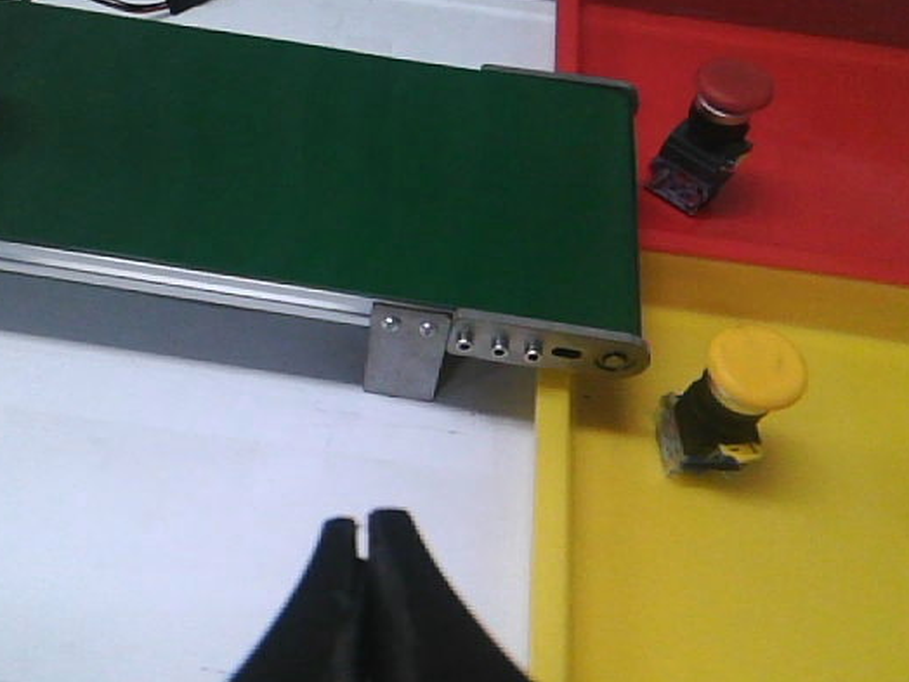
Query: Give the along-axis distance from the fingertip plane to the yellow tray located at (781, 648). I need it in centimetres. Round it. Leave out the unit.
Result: 18
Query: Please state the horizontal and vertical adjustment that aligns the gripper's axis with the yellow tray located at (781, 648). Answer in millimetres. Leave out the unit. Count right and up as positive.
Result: [164, -162]
